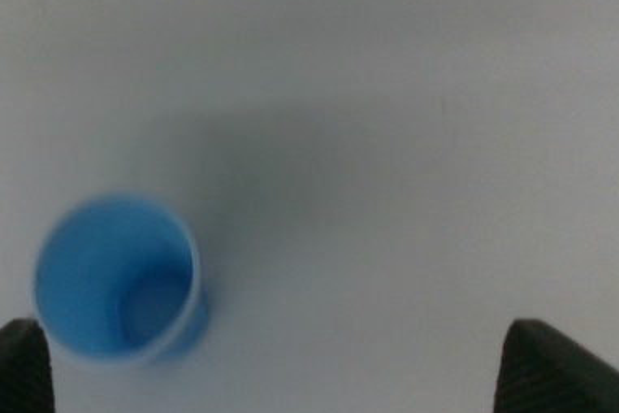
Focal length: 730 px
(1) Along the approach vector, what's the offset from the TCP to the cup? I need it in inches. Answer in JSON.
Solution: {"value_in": 8.9}
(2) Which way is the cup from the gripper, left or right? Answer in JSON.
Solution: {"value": "left"}
